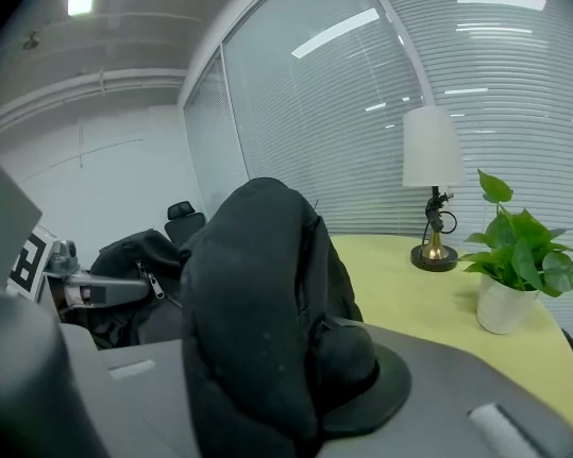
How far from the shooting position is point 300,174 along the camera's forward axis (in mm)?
844

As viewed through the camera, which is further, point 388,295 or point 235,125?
point 235,125

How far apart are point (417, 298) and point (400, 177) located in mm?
464

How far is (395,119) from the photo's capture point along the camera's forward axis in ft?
1.476

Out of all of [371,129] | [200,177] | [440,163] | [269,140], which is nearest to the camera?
[440,163]

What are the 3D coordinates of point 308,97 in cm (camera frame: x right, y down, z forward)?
(9.2, -64.1, 64.9)

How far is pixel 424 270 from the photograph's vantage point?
322 mm

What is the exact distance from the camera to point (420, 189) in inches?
18.71

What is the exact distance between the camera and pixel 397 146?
48.5cm

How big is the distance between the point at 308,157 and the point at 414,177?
0.572m

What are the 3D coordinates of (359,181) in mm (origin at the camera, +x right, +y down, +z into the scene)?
(315, -211, 638)

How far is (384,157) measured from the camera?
534 millimetres

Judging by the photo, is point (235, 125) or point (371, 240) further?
point (235, 125)

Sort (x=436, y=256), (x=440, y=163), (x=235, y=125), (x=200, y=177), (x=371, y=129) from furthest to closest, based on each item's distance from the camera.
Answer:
(x=200, y=177) > (x=235, y=125) > (x=371, y=129) > (x=436, y=256) > (x=440, y=163)

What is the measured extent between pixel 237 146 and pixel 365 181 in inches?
37.83

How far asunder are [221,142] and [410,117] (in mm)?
1403

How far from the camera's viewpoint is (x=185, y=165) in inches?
73.87

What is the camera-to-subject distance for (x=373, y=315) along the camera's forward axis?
270 mm

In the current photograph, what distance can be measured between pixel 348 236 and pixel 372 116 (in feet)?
1.761

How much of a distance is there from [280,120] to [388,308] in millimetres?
972

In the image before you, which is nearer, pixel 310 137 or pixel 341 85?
pixel 341 85

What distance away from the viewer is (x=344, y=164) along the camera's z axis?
658 millimetres

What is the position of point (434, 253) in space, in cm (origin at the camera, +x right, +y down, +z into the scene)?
(38.1, 6.3, 31.4)
